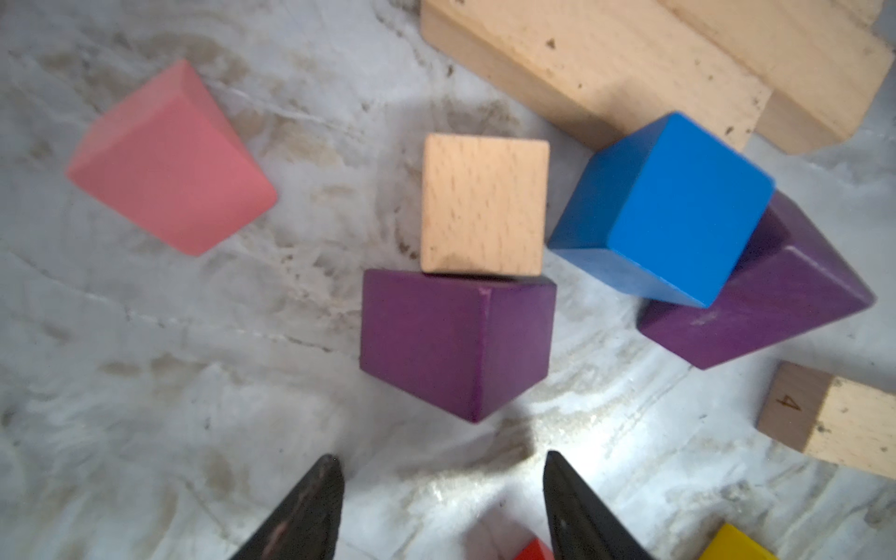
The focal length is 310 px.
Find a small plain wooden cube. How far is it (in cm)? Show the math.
Pixel: (483, 176)
Edge pixels: (422, 202), (545, 209)
Size in pixels = √((545 − 422)² + (209 − 202)²) = 123 px
Actual size ≈ 2.8 cm
Distance from the camera = focal length × actual size ÷ size in pixels = 310 × 2.8 ÷ 123 = 7.1 cm
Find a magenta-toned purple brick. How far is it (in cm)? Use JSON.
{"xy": [791, 288], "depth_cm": 7.2}
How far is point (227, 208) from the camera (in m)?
0.078
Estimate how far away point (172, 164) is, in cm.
6.9
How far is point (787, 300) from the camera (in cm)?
7.4
